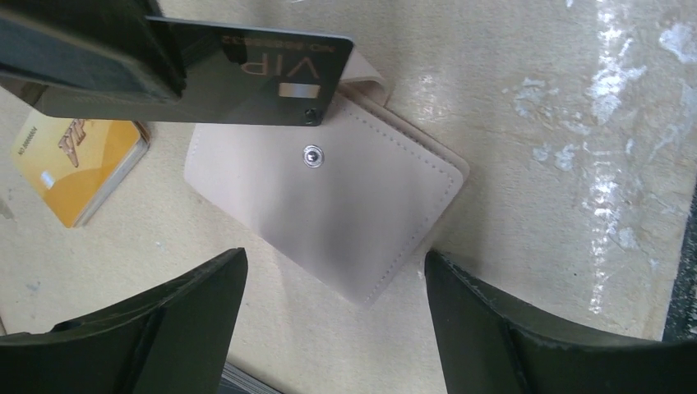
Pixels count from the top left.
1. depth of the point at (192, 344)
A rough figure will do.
10 centimetres.
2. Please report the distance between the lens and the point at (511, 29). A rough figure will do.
12 centimetres.
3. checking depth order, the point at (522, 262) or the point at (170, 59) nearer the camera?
The point at (170, 59).
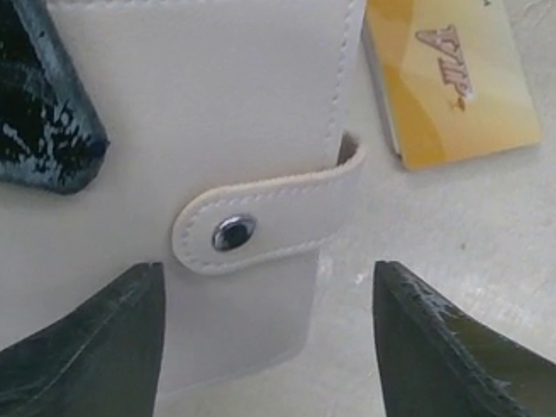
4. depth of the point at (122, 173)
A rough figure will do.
13 centimetres.
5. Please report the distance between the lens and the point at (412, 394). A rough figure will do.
11 centimetres.
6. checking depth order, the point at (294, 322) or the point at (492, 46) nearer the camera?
The point at (294, 322).
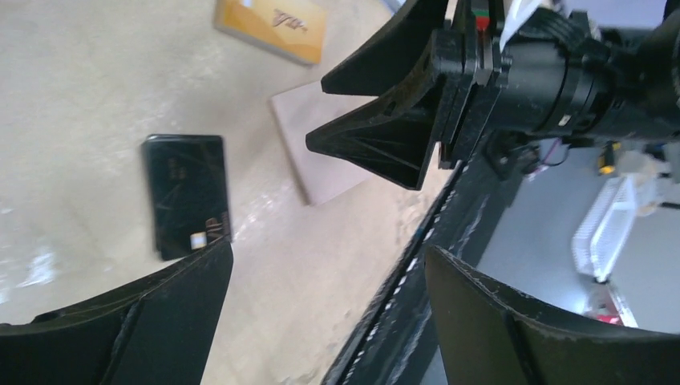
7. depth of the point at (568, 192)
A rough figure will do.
67 centimetres.
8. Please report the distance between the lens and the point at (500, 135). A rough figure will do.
51 centimetres.
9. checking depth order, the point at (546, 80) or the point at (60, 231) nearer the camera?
The point at (546, 80).
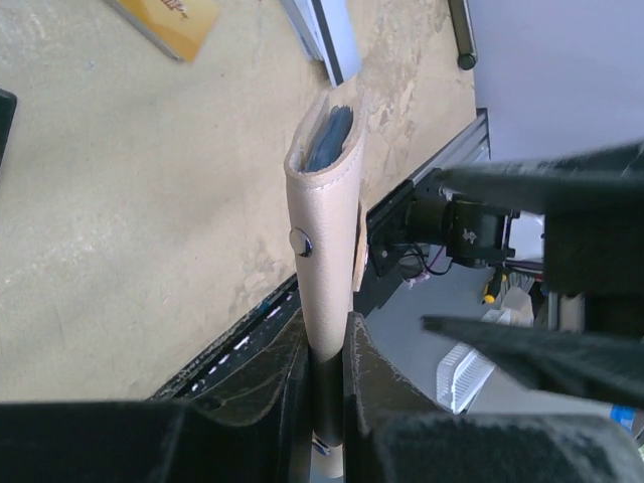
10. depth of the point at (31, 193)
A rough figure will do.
28 centimetres.
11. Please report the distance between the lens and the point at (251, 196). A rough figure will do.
41 centimetres.
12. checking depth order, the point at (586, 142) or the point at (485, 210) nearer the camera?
The point at (485, 210).
